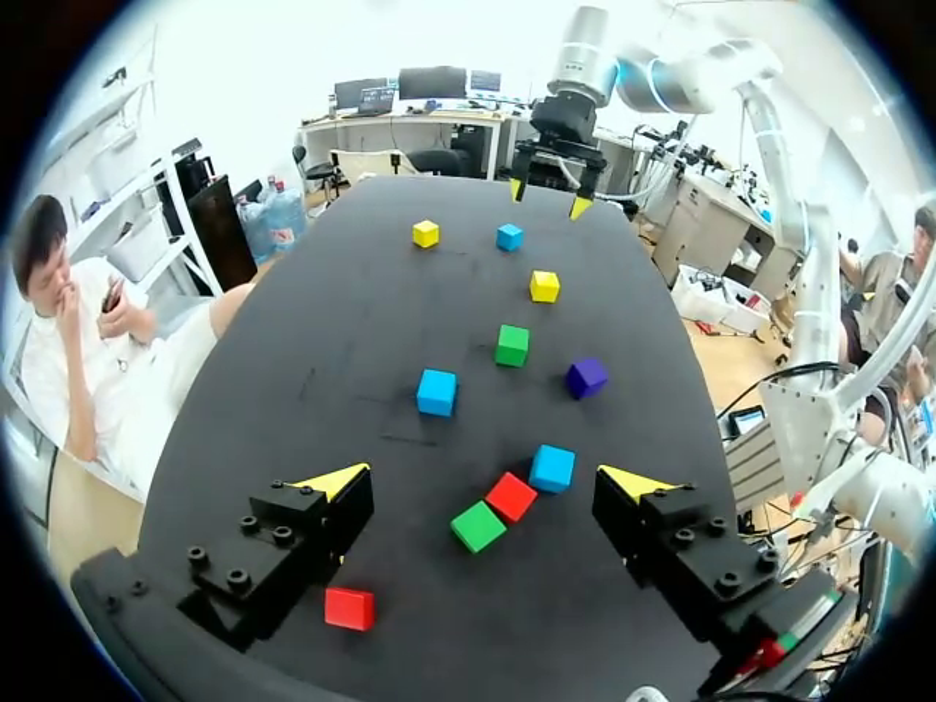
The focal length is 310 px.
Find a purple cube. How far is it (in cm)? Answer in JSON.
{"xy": [587, 376], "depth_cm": 29.7}
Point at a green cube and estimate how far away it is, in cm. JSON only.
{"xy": [476, 525], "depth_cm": 20.5}
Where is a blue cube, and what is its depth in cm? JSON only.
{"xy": [550, 476], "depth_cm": 23.3}
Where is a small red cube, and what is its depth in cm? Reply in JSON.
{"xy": [512, 496], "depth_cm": 22.1}
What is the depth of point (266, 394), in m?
0.28
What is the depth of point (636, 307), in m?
0.42
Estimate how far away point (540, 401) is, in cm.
31.1
